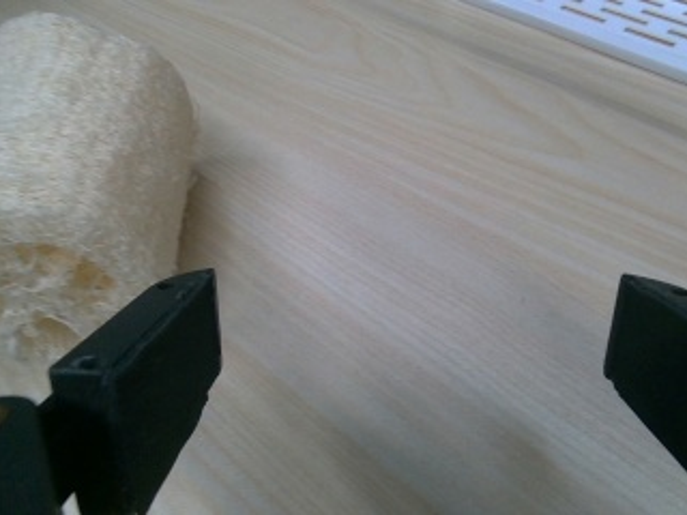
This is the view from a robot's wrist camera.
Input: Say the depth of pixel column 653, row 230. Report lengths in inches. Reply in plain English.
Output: Measured from the camera, pixel column 653, row 230 is 5.8 in away.
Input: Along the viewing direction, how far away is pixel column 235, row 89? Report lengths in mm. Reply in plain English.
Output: Along the camera's viewing axis, pixel column 235, row 89 is 209 mm out.
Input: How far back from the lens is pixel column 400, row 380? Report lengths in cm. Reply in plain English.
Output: The estimated depth of pixel column 400, row 380 from the camera is 13.2 cm.
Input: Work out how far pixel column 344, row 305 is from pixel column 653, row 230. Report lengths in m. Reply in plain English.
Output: Measured point to point, pixel column 344, row 305 and pixel column 653, row 230 are 0.105 m apart.
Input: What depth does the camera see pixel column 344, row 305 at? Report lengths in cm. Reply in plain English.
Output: The range from the camera to pixel column 344, row 305 is 14.6 cm.
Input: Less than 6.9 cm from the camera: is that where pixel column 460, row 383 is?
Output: No
